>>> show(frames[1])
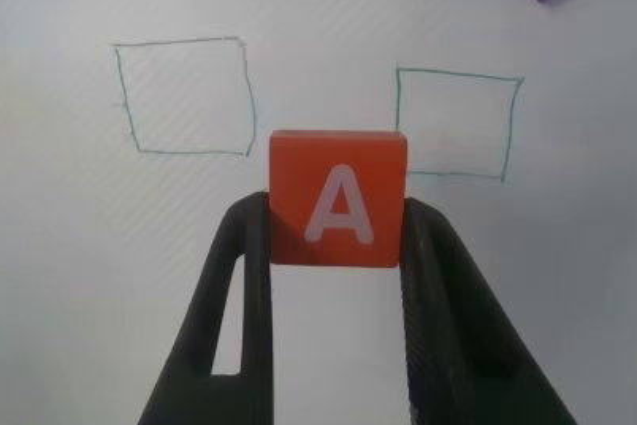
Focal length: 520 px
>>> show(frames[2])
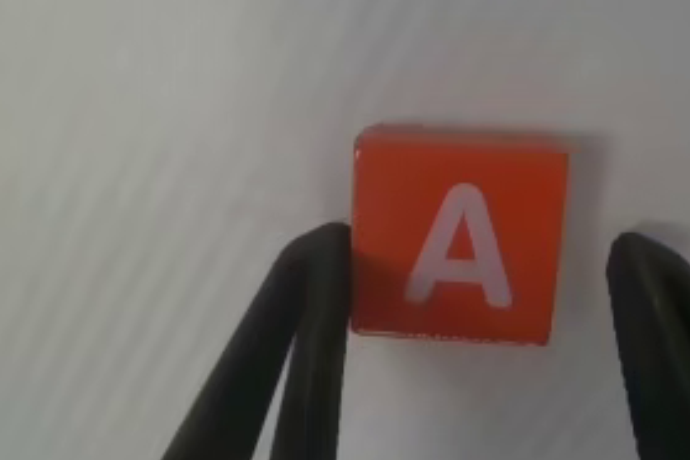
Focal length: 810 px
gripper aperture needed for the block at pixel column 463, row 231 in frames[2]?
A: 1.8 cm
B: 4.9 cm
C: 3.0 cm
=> C
